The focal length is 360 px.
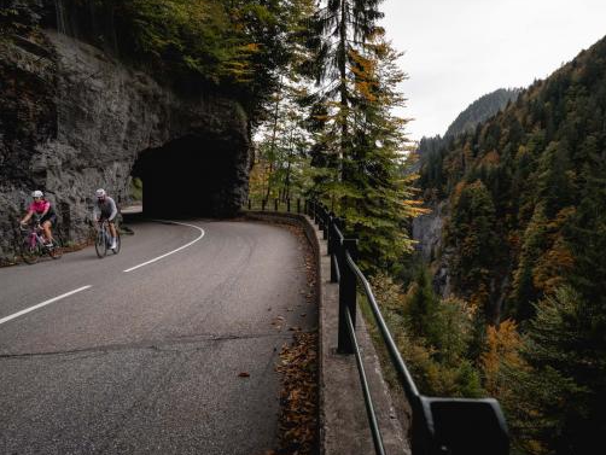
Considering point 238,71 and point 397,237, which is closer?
point 397,237

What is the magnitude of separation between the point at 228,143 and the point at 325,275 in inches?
833

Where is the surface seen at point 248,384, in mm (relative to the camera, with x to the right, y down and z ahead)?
(-554, 1614, 3738)

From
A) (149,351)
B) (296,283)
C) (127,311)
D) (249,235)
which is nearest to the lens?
(149,351)

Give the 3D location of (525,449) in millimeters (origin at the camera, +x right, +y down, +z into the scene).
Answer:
(7308, 7281, 11283)

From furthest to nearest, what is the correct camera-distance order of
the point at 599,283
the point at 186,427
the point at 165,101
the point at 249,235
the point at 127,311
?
the point at 165,101 → the point at 249,235 → the point at 599,283 → the point at 127,311 → the point at 186,427

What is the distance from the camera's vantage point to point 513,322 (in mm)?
50483

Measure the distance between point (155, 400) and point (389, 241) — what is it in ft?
38.6

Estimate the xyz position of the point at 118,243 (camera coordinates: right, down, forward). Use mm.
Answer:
(-5937, 526, 12226)

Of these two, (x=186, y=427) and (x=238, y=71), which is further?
(x=238, y=71)

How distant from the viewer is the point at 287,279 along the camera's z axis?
8.15m

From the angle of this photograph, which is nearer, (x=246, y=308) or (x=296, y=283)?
(x=246, y=308)

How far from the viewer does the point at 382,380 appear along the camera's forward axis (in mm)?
2970

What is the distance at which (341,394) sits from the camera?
2.92 metres

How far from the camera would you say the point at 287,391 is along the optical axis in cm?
361

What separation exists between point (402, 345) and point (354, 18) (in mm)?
13420

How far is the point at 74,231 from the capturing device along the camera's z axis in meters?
13.9

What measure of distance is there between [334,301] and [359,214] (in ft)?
28.3

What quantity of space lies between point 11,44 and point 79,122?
10.1 feet

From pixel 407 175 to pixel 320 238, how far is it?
5.14m

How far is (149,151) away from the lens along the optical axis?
78.7 ft

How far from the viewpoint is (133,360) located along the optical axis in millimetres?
4246

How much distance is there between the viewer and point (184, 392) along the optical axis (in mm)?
3550
